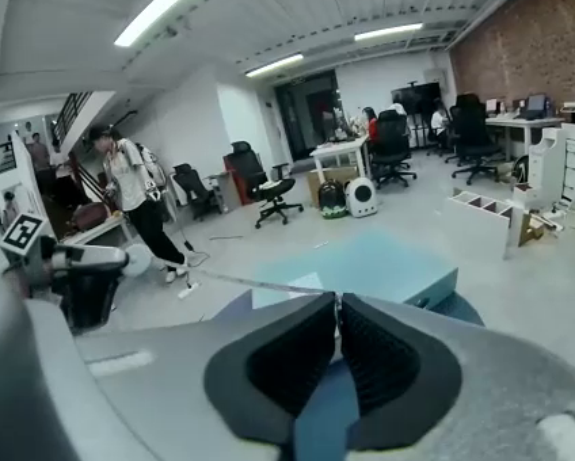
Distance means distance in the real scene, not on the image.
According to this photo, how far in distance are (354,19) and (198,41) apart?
2.623 m

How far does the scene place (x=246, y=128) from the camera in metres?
4.042

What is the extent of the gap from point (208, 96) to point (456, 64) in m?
5.364

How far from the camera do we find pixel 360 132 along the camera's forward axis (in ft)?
10.003

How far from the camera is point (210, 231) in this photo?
3.229m

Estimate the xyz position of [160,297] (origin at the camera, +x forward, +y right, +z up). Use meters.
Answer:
(1.948, -1.243, -0.669)

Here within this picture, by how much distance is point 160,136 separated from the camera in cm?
410.2

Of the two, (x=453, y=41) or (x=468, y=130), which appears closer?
(x=468, y=130)

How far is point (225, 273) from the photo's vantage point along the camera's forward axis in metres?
2.015

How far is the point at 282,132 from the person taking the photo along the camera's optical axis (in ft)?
16.115

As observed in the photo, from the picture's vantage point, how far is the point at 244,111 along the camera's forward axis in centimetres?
398.3

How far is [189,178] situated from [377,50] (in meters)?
4.777

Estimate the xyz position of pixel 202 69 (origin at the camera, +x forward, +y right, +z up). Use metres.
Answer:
(3.243, -1.812, 2.957)

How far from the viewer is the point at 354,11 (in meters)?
2.008

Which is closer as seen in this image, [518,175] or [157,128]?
[518,175]

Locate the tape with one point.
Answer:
(261, 284)

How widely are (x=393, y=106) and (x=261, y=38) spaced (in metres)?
2.621

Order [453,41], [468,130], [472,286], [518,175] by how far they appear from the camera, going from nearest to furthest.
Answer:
[472,286] → [518,175] → [468,130] → [453,41]
